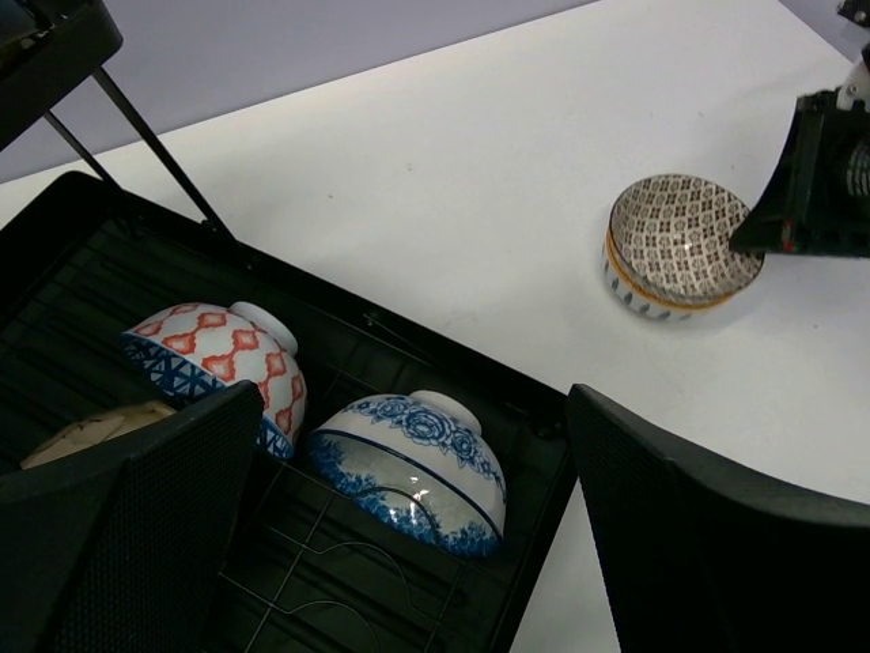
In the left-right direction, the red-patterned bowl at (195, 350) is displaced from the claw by 4.5 inches to the left.
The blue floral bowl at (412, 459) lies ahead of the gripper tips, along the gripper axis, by 1.0 inches.
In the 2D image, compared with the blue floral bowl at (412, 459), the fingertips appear higher.
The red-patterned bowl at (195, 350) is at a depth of 10.4 inches.
